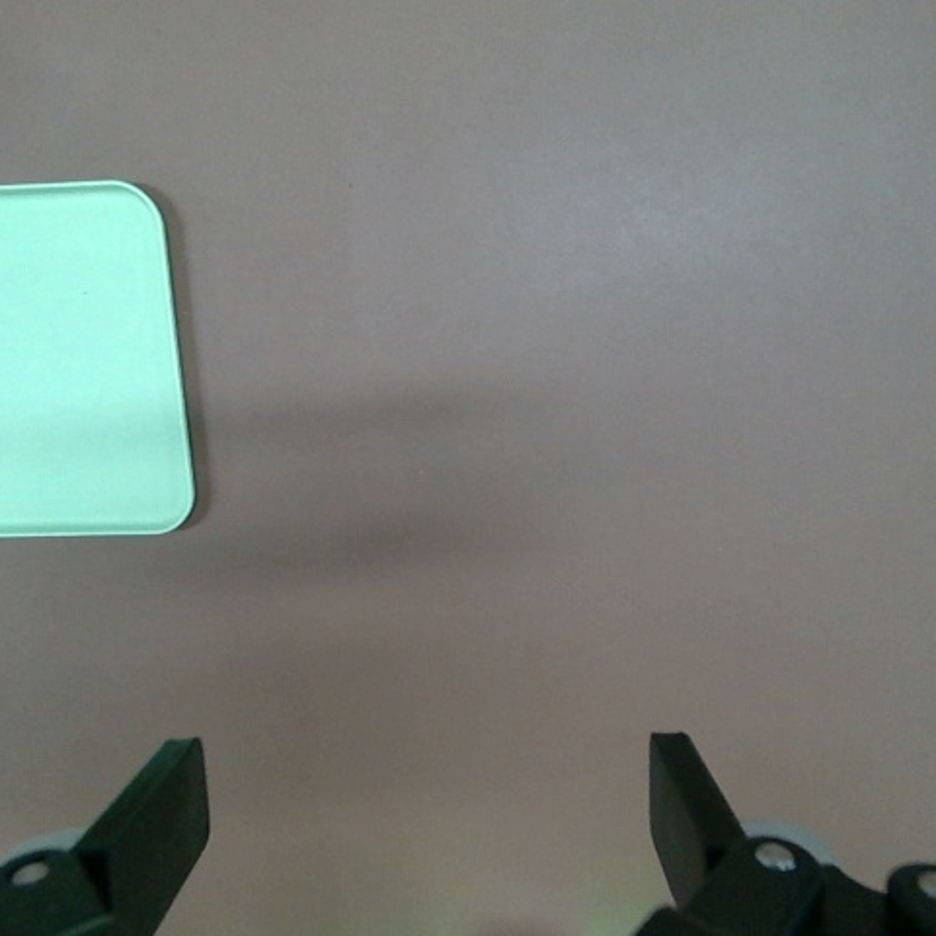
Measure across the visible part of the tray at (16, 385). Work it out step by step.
Actual size: about 27.1 cm
Edge pixels: (17, 185), (22, 536)
Size in pixels = sqrt((22 - 17)^2 + (536 - 185)^2) = 351 px
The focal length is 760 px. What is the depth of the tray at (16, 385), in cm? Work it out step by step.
Distance = focal length * actual size / size in pixels = 760 * 27.1 / 351 = 58.7 cm
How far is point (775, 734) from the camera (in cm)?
61.4
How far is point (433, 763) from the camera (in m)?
0.637
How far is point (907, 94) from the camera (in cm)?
50.5
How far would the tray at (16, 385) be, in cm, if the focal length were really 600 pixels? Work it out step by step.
Distance = focal length * actual size / size in pixels = 600 * 27.1 / 351 = 46.3 cm
